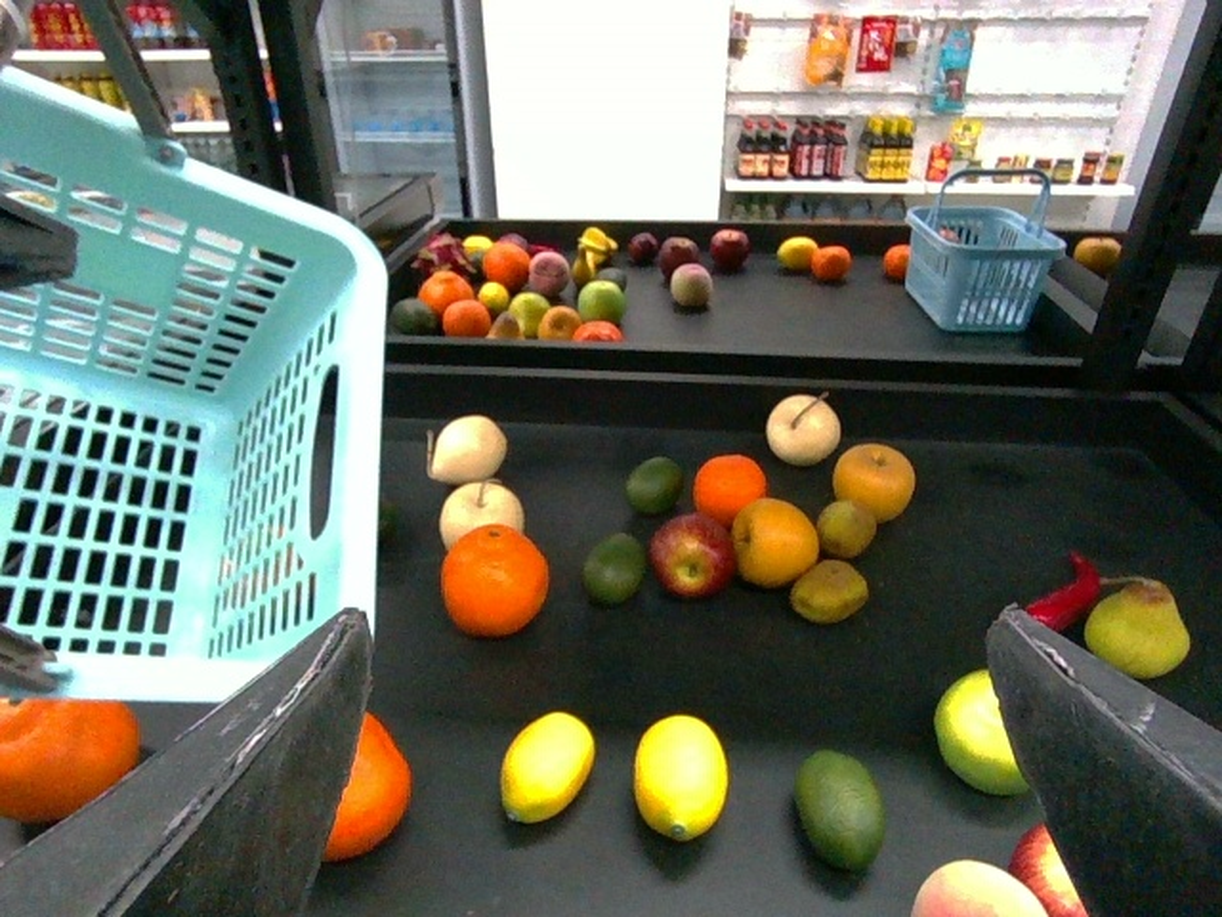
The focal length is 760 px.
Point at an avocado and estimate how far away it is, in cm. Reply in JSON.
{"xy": [839, 812], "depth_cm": 49.8}
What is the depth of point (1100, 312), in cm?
99.4
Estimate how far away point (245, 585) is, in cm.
47.1
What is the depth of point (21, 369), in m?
0.479
